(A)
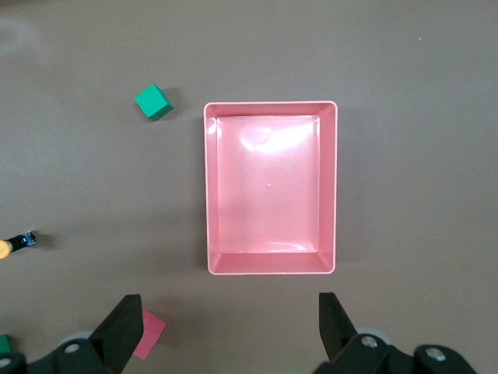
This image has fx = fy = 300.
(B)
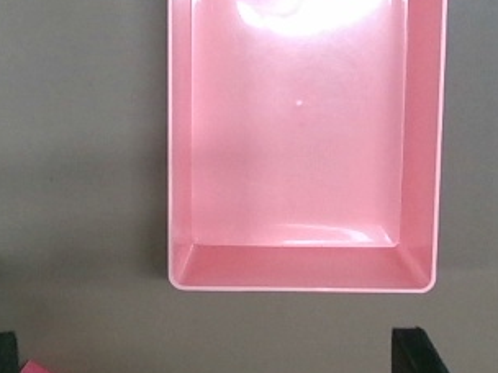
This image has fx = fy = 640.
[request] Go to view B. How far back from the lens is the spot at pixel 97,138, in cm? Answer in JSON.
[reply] {"result_cm": 65.8}
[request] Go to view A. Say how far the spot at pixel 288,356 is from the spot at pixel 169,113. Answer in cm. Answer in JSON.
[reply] {"result_cm": 60.7}
